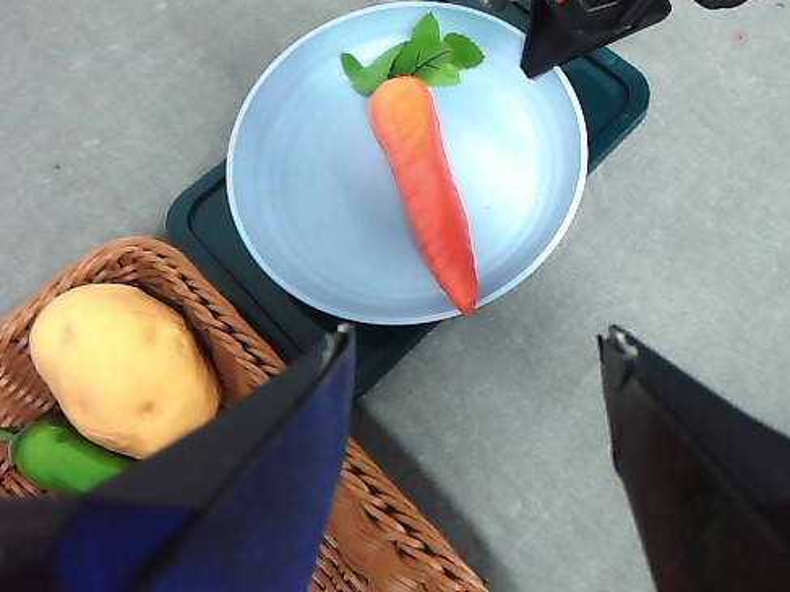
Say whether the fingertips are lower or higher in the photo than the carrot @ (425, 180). Lower
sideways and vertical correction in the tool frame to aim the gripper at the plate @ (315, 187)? Left: 96 mm, down: 70 mm
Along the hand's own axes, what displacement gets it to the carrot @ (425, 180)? Left: 30 mm, down: 55 mm, forward: 268 mm
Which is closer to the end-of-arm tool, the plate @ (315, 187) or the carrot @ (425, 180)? The carrot
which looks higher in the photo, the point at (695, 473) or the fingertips The fingertips
